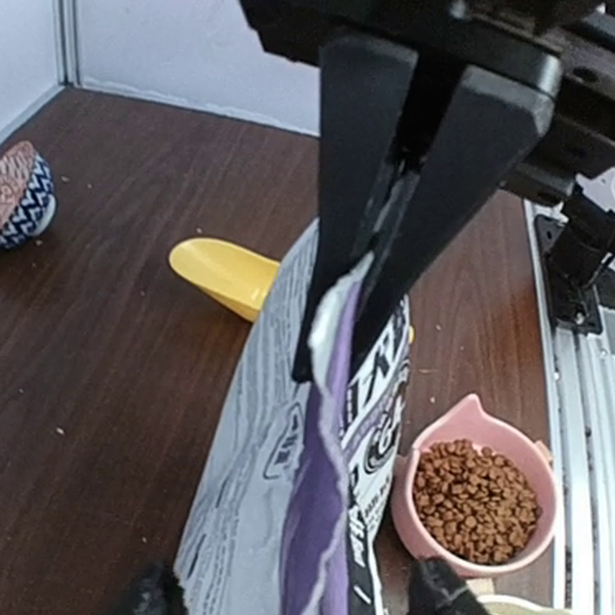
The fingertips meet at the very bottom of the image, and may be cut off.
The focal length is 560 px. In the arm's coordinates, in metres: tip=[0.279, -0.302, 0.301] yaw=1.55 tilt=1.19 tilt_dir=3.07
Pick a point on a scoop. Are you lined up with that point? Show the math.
Scoop: pixel (234, 274)
Spot straight below the gripper: below the picture
Error right in the picture ≈ -0.029 m
Error up in the picture ≈ 0.323 m
Picture right, in the arm's axes = (cos(yaw), sin(yaw)) = (cos(1.55), sin(1.55)) = (0.021, 1.000)
Picture up, in the arm's axes = (-sin(yaw), cos(yaw)) = (-1.000, 0.021)
Move = error right × picture right + error up × picture up = -0.029 × (0.021, 1.000) + 0.323 × (-1.000, 0.021) = (-0.324, -0.022) m
Goal = tip + move = (0.279, -0.302) + (-0.324, -0.022) = (-0.045, -0.324) m
Length of the move = √((-0.324)² + (-0.022)²) = 0.325 m
Lined up (within 0.02 m)? 0.325 ≥ 0.02, so no
